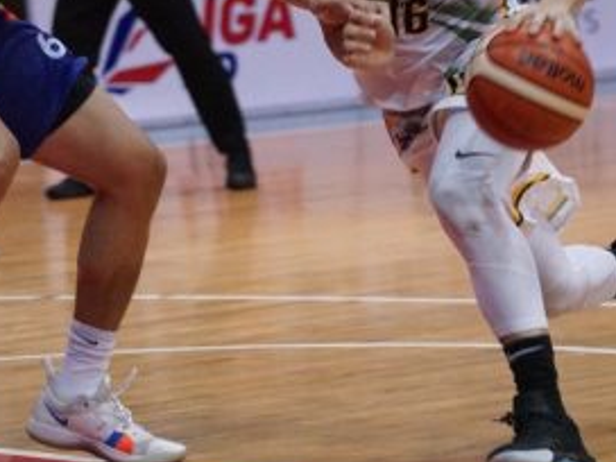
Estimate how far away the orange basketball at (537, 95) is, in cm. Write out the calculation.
Opposite edges: (464, 87), (595, 87)
Physical size ≈ 25.8 cm
Size in the image = 595 - 464 = 131 px
Focal length ≈ 2560 px
Depth = focal length · physical size / size in the image = 2560 · 25.8 / 131 = 504.2 cm
